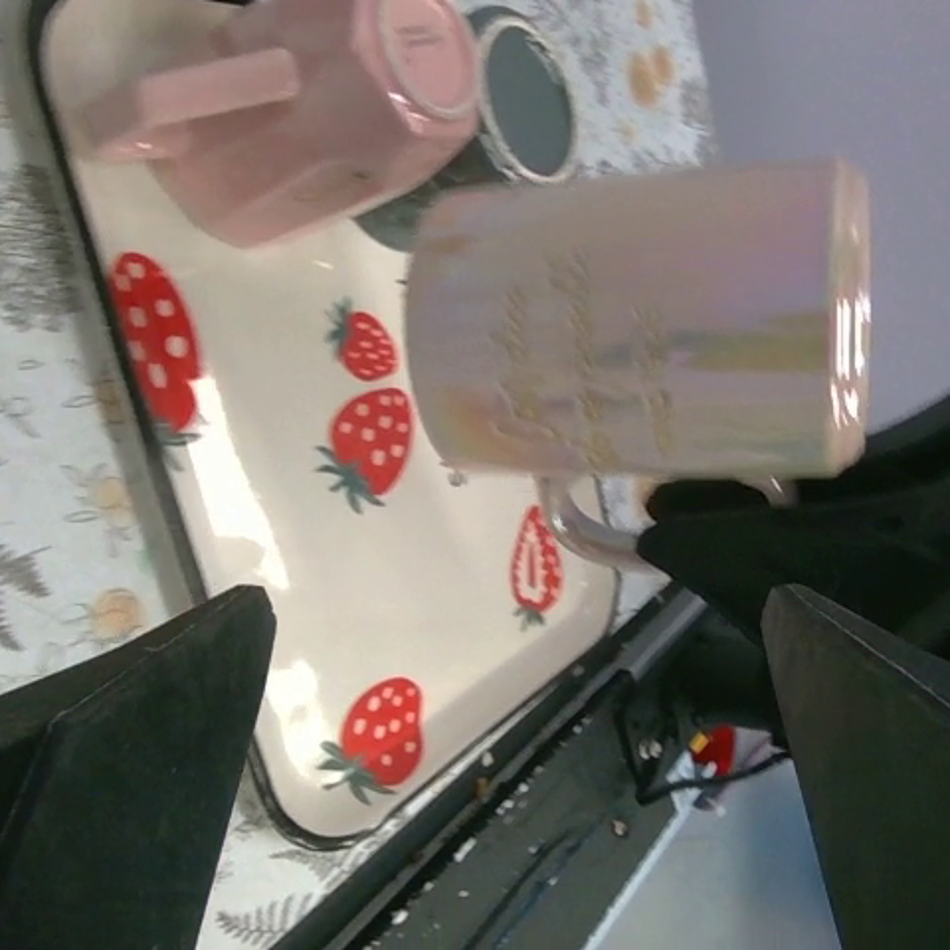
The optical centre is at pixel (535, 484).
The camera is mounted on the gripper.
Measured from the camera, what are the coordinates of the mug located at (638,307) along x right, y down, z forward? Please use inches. (1.0, -1.7, 8.2)
